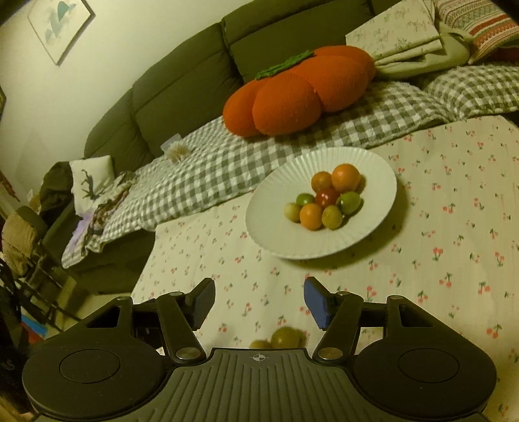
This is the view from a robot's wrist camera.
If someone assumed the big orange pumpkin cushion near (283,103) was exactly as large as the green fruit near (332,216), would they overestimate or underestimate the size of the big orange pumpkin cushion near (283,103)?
underestimate

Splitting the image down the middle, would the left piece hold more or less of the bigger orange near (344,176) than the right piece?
less

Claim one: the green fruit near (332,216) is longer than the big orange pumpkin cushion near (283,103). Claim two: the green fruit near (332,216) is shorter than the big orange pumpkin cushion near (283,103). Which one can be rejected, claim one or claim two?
claim one

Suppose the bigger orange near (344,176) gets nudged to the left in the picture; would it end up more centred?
yes

